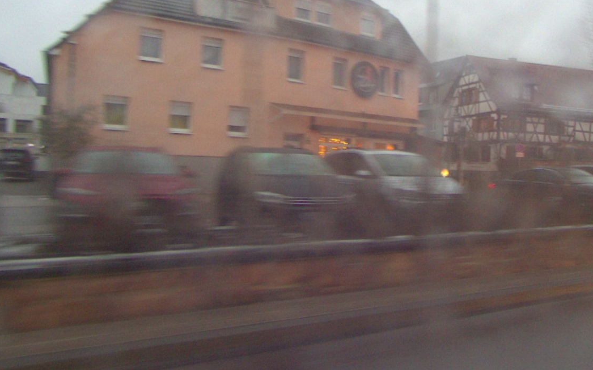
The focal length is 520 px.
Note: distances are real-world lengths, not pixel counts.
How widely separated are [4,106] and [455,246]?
125ft

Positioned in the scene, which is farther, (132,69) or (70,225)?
(132,69)

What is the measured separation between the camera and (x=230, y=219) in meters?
5.88

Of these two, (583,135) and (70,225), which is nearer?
(70,225)

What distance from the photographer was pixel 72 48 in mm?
19497

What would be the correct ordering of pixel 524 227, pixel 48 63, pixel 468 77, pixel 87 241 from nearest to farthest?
pixel 87 241 < pixel 524 227 < pixel 48 63 < pixel 468 77

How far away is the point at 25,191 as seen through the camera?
522 cm

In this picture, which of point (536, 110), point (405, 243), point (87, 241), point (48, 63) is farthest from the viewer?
point (536, 110)

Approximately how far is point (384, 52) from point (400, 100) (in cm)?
252

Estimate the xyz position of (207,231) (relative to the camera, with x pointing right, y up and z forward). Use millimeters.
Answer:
(-913, -460, 5649)

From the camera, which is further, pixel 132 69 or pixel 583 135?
pixel 583 135

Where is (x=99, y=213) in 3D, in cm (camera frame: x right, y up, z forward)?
(-189, -26, 533)

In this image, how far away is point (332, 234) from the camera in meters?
5.96

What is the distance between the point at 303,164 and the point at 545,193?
156 inches

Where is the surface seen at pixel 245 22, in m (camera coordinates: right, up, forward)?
(-0.56, 1.77, 5.93)

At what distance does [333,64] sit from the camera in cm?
2498

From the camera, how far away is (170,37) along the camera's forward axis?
20.9 m

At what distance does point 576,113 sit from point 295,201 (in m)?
42.7

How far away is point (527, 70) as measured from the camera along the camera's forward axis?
4438 centimetres

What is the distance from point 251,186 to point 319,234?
0.91 m

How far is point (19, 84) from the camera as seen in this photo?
44410 millimetres

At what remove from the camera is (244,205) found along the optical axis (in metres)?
5.87

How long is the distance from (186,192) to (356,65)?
2026 centimetres
